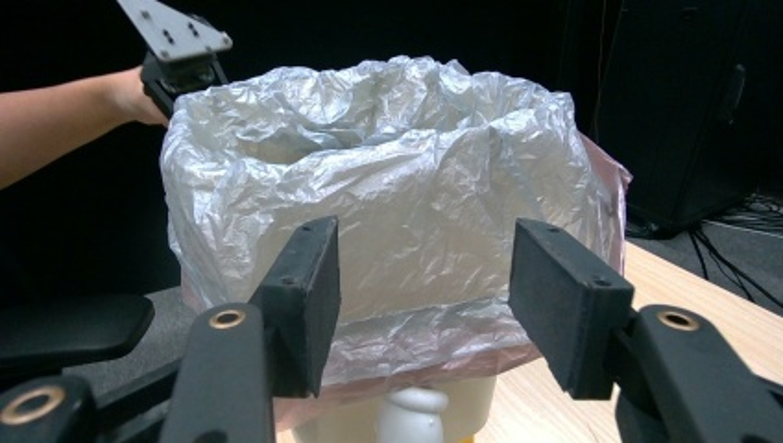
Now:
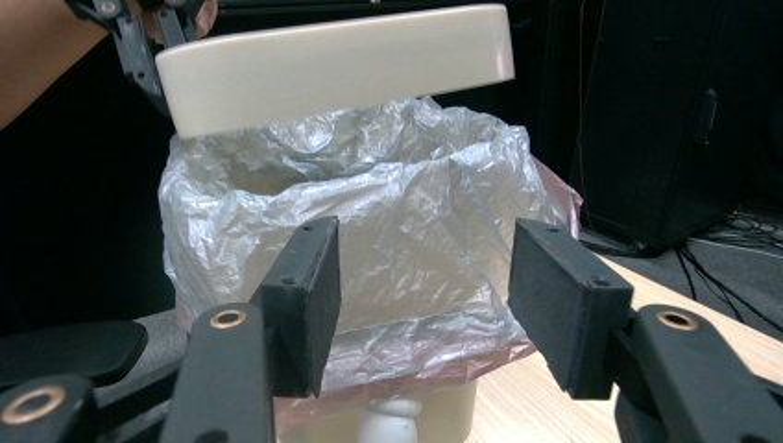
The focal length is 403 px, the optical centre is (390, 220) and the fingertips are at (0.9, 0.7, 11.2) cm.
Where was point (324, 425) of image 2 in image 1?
[341, 417]
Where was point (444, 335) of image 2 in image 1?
[473, 323]
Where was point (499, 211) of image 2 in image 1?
[542, 187]
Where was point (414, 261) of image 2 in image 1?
[446, 242]
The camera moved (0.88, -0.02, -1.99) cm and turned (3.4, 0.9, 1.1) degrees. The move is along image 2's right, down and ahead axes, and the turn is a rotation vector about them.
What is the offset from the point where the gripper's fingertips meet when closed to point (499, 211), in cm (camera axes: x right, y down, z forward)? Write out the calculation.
Match in image 1: (542, 187)
Lens distortion: small
Corrected for the turn = (542, 187) rotated by (-3.4, -0.9, -1.1) degrees = (534, 208)
Parallax in x = 534 − 499 = 35 px
Pixels from centre = 534 − 390 = 144 px
Depth = (focal length × move right − pixels from centre × move ahead) ÷ parallax = (403 × 0.88 − 144 × (-1.99)) ÷ 35 = (354.64 − (-286.56)) ÷ 35 = 641.2 ÷ 35 = 18.3 cm
Right of the camera = (x − centre x) × depth ÷ focal length = (499 − 390) × 18.3 ÷ 403 = 4.9 cm
Down from the camera = (y − centre y) × depth ÷ focal length = (211 − 220) × 18.3 ÷ 403 = -0.4 cm
Offset = (right, down, depth) − fingertips = (4.9, -0.4, 18.3) − (0.9, 0.7, 11.2) = (4.0, -1.1, 7.1) cm
Between the fingers? no
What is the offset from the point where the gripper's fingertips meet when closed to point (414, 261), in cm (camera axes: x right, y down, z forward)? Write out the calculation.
Match in image 1: (446, 242)
Lens distortion: small
Corrected for the turn = (446, 242) rotated by (-3.4, -0.9, -1.1) degrees = (440, 265)
Parallax in x = 440 − 414 = 26 px
Pixels from centre = 440 − 390 = 50 px
Depth = (focal length × move right − pixels from centre × move ahead) ÷ parallax = (403 × 0.88 − 50 × (-1.99)) ÷ 26 = (354.64 − (-99.5)) ÷ 26 = 454.14 ÷ 26 = 17.5 cm
Right of the camera = (x − centre x) × depth ÷ focal length = (414 − 390) × 17.5 ÷ 403 = 1.0 cm
Down from the camera = (y − centre y) × depth ÷ focal length = (261 − 220) × 17.5 ÷ 403 = 1.8 cm
Offset = (right, down, depth) − fingertips = (1.0, 1.8, 17.5) − (0.9, 0.7, 11.2) = (0.1, 1.1, 6.3) cm
Between the fingers? no
